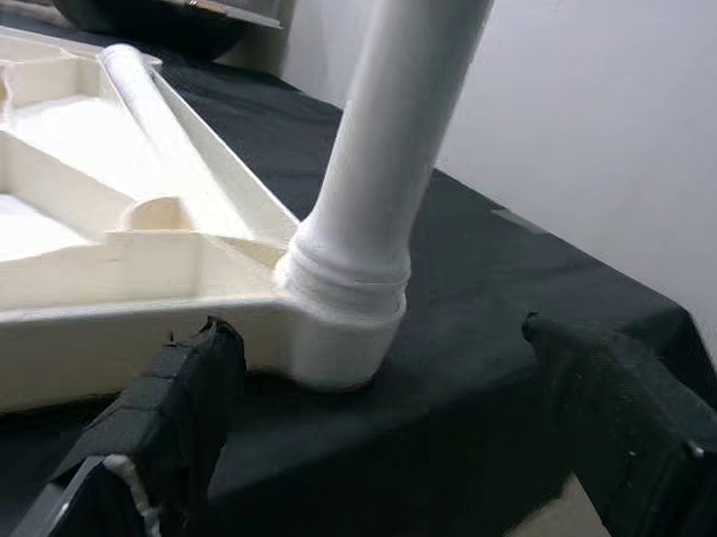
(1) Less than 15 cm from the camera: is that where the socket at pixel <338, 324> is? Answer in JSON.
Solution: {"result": false}
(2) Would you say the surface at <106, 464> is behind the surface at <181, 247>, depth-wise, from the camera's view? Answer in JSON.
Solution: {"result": false}
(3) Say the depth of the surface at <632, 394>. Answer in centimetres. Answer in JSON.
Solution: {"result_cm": 7.2}
